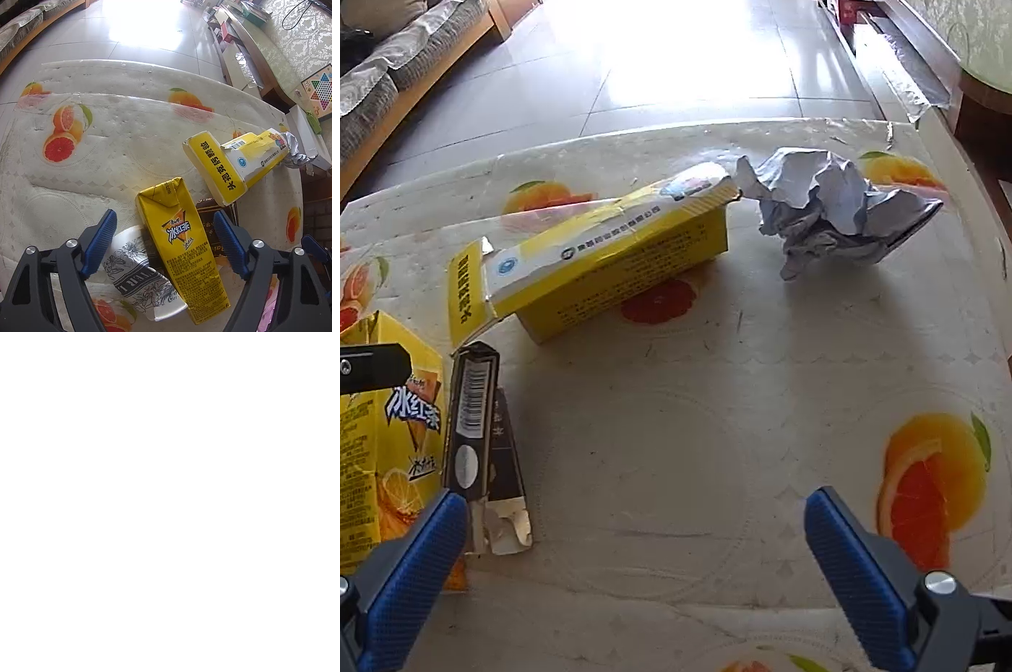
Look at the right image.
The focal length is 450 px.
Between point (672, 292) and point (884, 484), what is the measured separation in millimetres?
137

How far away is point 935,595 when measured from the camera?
0.207 feet

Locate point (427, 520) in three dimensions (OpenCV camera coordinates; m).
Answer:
(-0.058, 0.042, 0.085)

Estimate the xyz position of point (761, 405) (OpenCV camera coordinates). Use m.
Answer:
(0.037, 0.029, 0.187)

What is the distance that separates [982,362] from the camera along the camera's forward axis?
17.6 cm

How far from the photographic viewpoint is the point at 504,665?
0.462ft

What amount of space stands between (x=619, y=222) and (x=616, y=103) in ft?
3.913

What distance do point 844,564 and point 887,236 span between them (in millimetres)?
147

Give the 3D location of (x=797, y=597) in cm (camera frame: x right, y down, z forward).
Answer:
(4.9, 9.7, 14.3)

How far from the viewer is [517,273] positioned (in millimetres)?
181

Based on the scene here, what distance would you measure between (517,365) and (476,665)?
0.152 meters

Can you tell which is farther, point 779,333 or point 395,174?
point 395,174

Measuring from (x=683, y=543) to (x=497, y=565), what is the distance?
8.5 cm

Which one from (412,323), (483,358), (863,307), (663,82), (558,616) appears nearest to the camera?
(558,616)

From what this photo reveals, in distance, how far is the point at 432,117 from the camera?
1454mm

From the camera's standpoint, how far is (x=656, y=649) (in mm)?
141

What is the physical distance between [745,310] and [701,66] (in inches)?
52.42

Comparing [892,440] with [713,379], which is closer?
[892,440]

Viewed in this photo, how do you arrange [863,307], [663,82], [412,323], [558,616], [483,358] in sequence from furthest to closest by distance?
[663,82], [412,323], [863,307], [483,358], [558,616]

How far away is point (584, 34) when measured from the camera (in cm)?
160.6

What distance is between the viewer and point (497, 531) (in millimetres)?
165

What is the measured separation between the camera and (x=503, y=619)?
152mm
